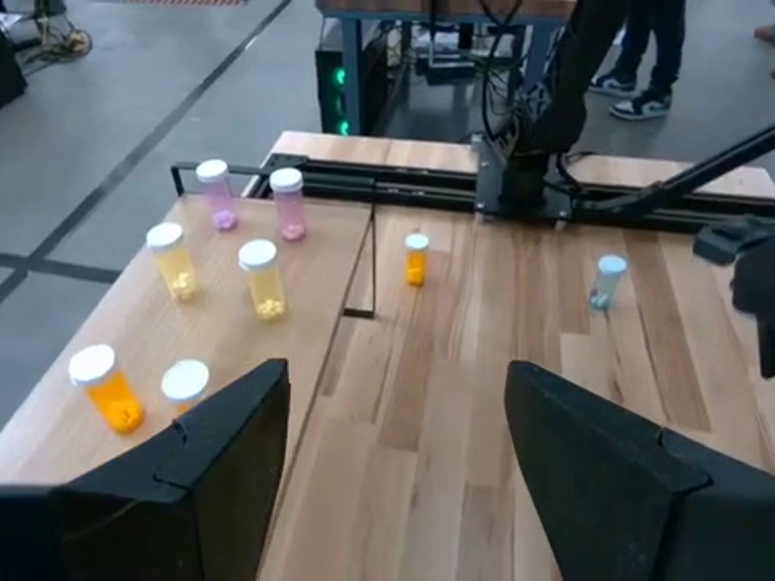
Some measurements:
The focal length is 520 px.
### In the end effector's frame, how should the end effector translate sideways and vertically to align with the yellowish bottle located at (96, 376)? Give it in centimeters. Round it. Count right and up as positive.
[-16, -9]

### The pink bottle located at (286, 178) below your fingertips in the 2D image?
no

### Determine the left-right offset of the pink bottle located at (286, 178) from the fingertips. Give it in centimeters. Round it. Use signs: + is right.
-7

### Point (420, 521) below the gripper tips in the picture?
yes

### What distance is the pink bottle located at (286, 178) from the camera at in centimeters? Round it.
44

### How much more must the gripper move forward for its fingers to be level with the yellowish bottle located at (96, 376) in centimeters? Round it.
16

